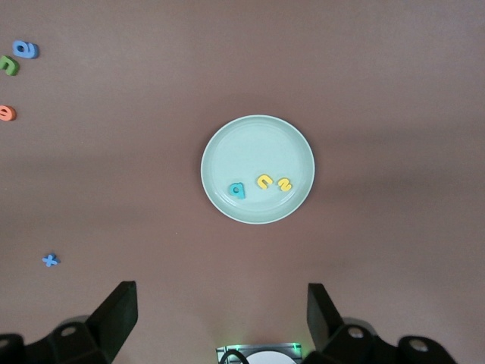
### width check, the blue plate vs 4 in: is it wider
Write 1 for yes and 0 for no.
1

### How far away does the blue plate sit from the point where this was shot? Give it in inches. Answer in a sentence.
The depth is 20.9 in.

